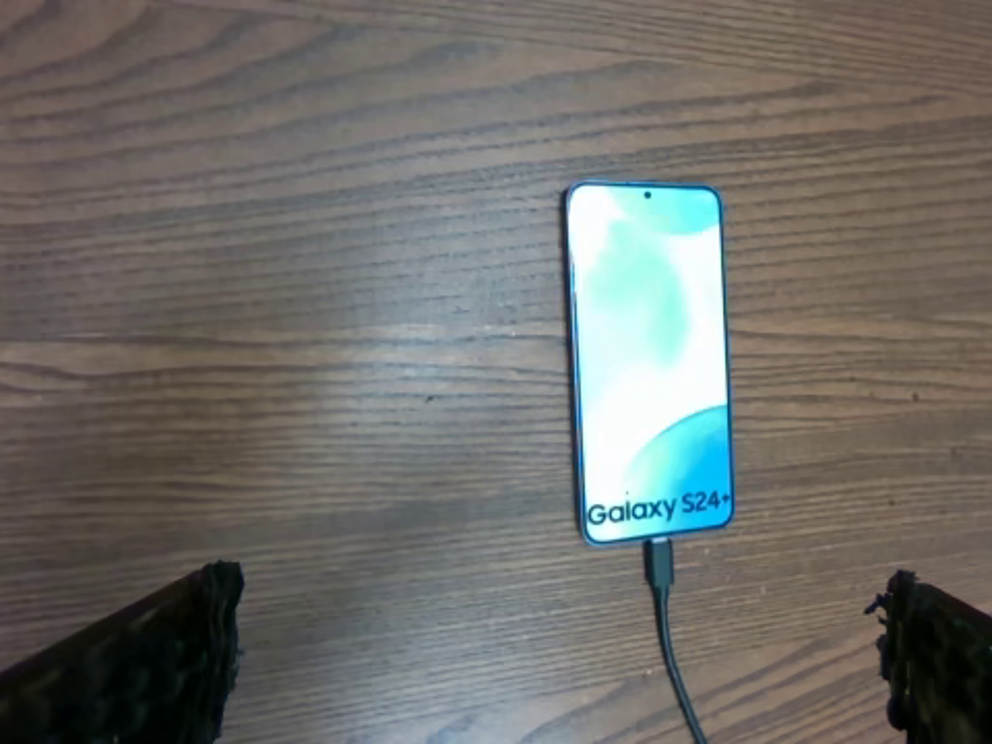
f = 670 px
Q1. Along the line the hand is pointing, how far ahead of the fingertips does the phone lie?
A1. Around 199 mm forward.

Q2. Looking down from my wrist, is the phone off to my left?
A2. nope

